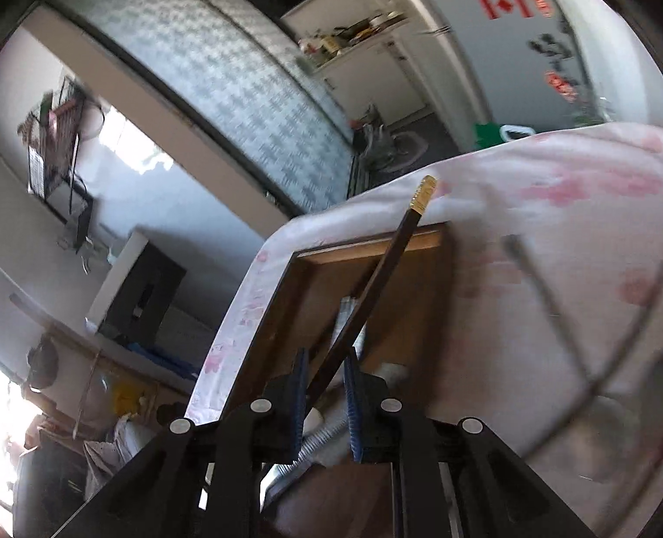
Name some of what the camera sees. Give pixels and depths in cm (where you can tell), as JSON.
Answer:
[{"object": "chopstick", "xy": [387, 262]}, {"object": "tray", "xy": [370, 246], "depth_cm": 23.7}]

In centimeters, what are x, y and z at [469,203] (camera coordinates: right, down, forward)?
(12.3, -6.0, 21.3)

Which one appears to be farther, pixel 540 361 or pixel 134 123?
pixel 134 123

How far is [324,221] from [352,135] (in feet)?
5.256

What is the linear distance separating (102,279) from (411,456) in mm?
1222

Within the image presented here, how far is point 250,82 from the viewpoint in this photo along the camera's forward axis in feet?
3.076

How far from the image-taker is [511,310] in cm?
14.3

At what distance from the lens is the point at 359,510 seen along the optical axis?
0.364 ft

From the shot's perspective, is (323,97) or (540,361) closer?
(540,361)

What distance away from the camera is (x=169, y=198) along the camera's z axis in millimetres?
614

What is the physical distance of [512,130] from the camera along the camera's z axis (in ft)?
1.650

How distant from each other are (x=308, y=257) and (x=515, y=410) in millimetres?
237

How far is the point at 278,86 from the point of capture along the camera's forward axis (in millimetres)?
1111

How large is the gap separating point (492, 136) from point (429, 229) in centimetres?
60.0

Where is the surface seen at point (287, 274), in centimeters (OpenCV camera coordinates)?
(-4.7, 0.5, 28.4)

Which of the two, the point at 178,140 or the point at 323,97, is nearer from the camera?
the point at 178,140

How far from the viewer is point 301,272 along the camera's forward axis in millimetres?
288

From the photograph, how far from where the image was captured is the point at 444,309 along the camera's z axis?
16.5cm
